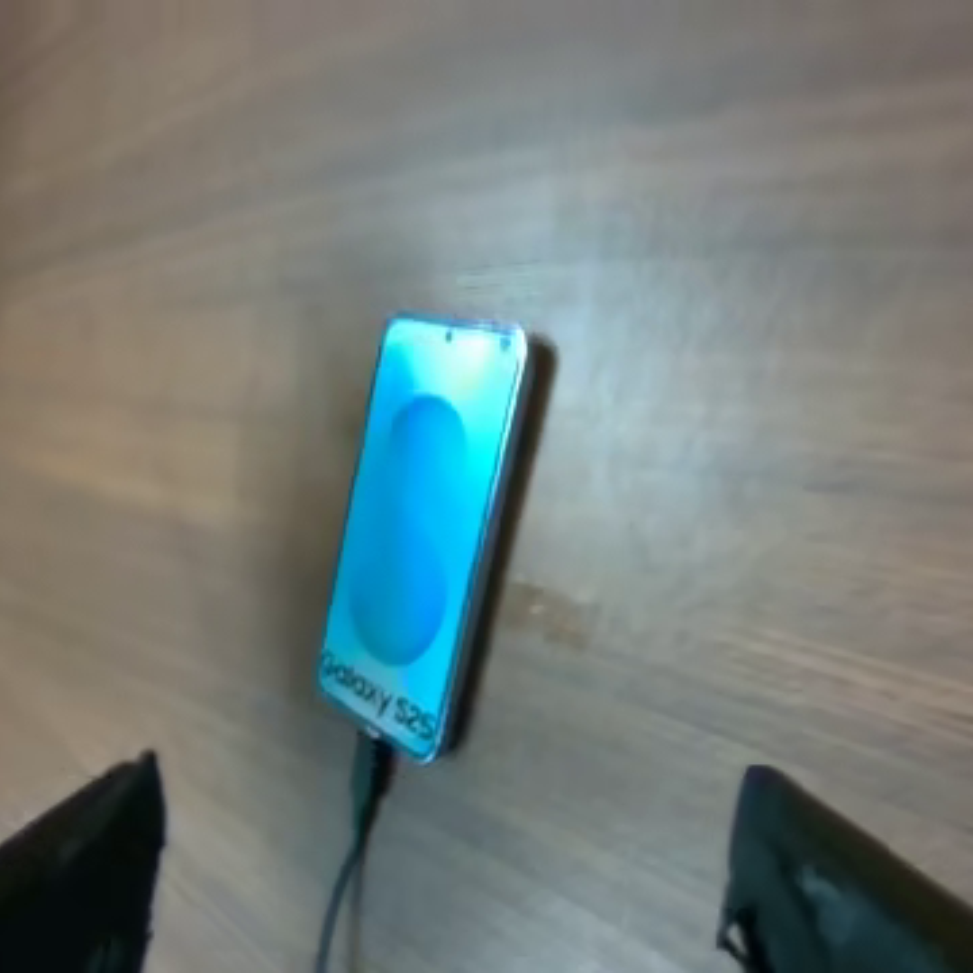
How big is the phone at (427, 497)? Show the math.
True span: about 14.4 cm
Opposite edges: (381, 736), (462, 322)
Apparent span = sqrt((462 - 381)^2 + (736 - 322)^2) = 422 px
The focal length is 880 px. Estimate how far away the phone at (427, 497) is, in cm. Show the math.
Depth = focal length * true span / apparent span = 880 * 14.4 / 422 = 30.0 cm
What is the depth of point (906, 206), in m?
0.206
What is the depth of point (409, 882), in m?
0.303
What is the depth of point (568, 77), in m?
0.276
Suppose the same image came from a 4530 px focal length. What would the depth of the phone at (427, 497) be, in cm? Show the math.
Depth = focal length * true span / apparent span = 4530 * 14.4 / 422 = 154.6 cm
